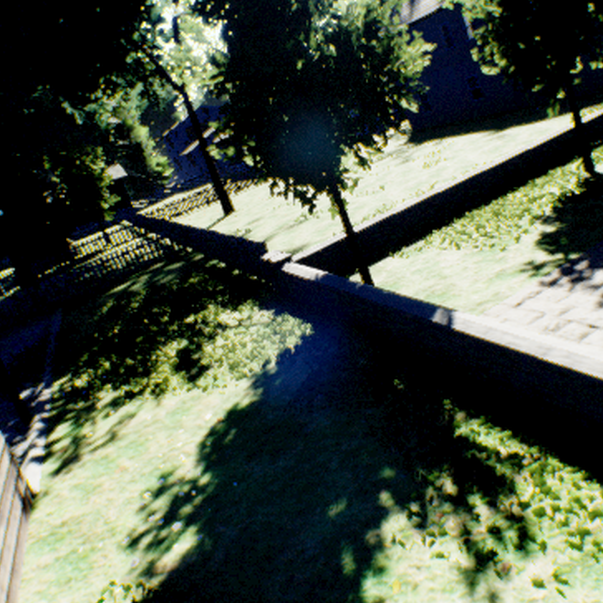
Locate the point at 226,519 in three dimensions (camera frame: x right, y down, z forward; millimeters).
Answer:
(-846, 2399, 6352)

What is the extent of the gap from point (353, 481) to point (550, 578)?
2.24 m

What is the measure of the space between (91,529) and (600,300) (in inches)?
295

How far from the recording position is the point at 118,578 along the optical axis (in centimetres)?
613

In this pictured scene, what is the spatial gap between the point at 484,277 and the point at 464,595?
248 inches

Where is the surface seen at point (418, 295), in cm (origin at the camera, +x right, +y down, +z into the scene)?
(221, -17, 1007)

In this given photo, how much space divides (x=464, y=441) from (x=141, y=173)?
6607cm

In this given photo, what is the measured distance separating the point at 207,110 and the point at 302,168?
71744 mm

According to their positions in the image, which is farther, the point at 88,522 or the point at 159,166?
the point at 159,166

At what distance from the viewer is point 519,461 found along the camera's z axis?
5.38 m

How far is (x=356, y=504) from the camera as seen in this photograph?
5.79m

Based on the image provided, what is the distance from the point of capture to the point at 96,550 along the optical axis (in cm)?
671

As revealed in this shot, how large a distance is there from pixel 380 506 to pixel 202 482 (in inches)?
101

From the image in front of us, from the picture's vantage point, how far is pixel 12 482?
780cm

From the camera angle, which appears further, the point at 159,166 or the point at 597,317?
the point at 159,166

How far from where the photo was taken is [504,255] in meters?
10.3

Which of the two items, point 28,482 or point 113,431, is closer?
point 28,482

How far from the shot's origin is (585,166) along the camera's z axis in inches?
520

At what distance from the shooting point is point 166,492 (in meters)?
7.26

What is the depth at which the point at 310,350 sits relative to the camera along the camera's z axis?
9519 mm

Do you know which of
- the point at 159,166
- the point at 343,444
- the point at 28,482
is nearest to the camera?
the point at 343,444

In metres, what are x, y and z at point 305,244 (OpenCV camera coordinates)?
(0.14, -1.94, 17.09)

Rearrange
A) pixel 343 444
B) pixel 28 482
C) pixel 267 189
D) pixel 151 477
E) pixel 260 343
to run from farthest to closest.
pixel 267 189
pixel 260 343
pixel 28 482
pixel 151 477
pixel 343 444
